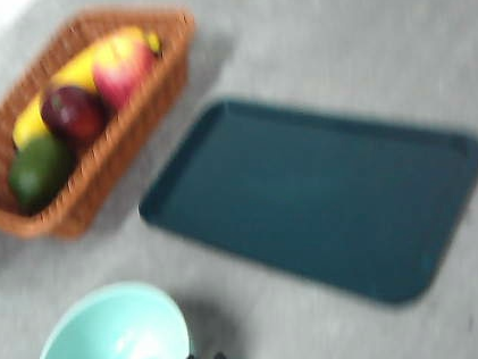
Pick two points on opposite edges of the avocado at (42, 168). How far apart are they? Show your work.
Actual size ≈ 6.8 cm
Endpoints: (16, 195), (65, 146)
Size in pixels = √((65 − 16)² + (195 − 146)²) = 69 px
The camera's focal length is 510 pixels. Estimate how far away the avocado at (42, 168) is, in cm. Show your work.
Depth = focal length × actual size / size in pixels = 510 × 6.8 / 69 = 50.3 cm
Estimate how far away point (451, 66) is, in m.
0.44
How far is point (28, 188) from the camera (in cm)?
49.6
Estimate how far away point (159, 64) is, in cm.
50.2
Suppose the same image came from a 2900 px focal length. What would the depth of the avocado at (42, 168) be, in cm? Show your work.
Depth = focal length × actual size / size in pixels = 2900 × 6.8 / 69 = 285.8 cm
